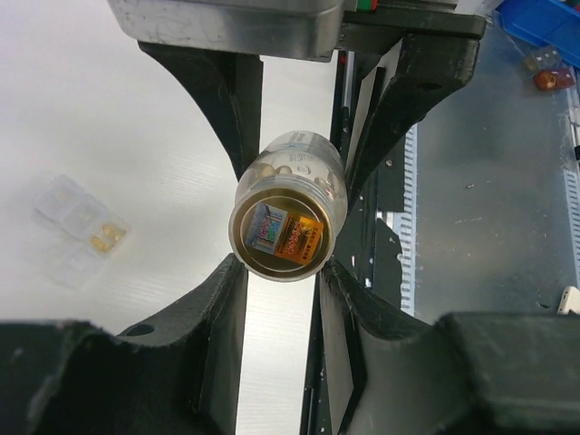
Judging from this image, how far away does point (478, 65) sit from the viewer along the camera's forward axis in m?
0.656

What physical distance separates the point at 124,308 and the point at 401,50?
13.51 inches

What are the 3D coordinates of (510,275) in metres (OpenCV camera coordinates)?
(0.342, 0.087, 0.548)

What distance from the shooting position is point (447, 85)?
0.109m

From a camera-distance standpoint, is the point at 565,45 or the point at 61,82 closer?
the point at 61,82

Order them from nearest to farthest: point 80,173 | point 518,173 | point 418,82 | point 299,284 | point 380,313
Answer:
point 380,313 < point 418,82 < point 80,173 < point 299,284 < point 518,173

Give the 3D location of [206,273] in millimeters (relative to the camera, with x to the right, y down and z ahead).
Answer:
(-92, 59, 387)

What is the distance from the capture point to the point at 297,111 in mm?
486

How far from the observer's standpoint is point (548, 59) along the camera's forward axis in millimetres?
704

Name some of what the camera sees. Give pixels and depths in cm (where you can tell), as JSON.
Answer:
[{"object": "cap", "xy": [283, 237], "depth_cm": 13.1}, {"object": "clear compartment pill case", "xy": [80, 227]}, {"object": "blue bin", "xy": [544, 27], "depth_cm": 69.1}]

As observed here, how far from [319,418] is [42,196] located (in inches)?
14.63

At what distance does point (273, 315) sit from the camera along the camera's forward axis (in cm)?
40.3

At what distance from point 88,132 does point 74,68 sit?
0.079 metres

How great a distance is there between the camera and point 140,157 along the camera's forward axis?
39.3 cm

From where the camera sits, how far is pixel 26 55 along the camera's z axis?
1.236 ft

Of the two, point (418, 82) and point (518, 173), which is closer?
point (418, 82)

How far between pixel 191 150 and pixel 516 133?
1.898 feet

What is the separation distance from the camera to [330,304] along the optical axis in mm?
112
